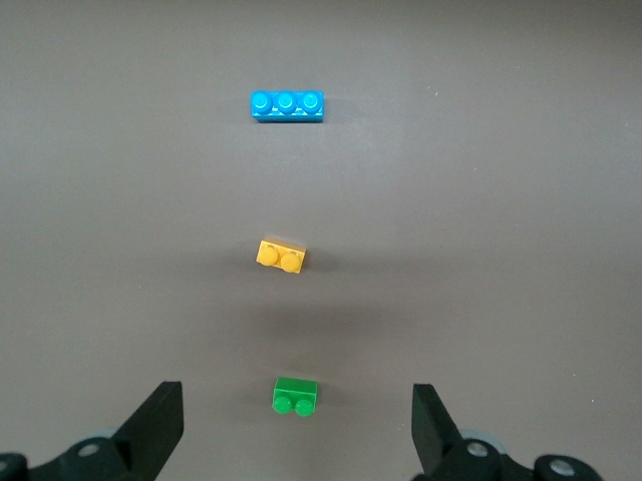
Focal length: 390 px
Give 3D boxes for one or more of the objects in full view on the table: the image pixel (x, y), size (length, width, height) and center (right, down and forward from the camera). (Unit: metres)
- blue toy brick: [285, 105]; [0.090, 0.036, 0.050]; [-0.043, -0.176, 0.522] m
- yellow toy brick: [286, 257]; [0.062, 0.032, 0.052]; [-0.055, 0.020, 0.548] m
- green toy brick: [290, 394]; [0.063, 0.033, 0.048]; [-0.038, 0.231, 0.580] m

